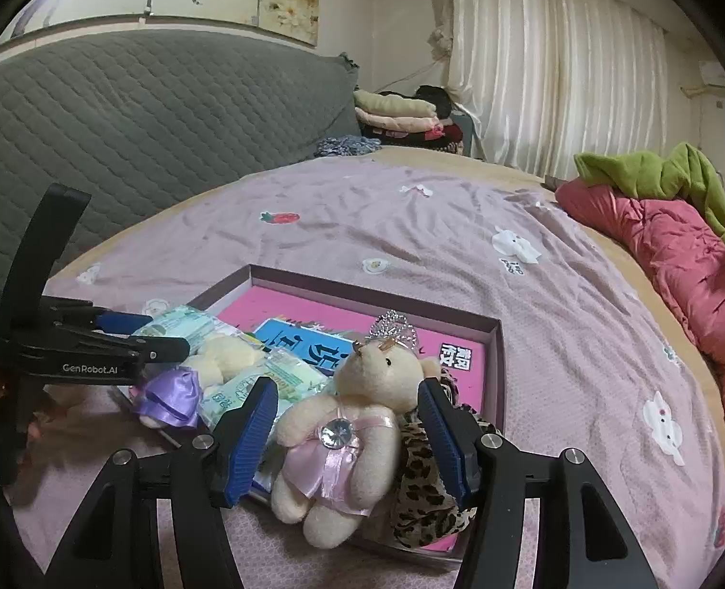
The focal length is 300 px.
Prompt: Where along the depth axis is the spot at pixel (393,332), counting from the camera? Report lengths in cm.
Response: 15.5 centimeters

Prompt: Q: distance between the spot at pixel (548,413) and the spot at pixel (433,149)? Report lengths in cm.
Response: 177.1 centimeters

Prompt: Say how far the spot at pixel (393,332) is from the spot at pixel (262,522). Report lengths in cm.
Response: 14.1 centimeters

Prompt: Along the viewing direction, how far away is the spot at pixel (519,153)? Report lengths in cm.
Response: 215.6 centimeters

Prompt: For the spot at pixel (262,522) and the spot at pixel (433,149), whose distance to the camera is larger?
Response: The spot at pixel (433,149)

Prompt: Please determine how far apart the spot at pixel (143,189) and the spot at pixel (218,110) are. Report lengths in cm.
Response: 36.2 centimeters

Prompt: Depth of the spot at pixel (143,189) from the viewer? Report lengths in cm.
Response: 55.0 centimeters

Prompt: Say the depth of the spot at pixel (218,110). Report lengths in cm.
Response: 70.9 centimeters

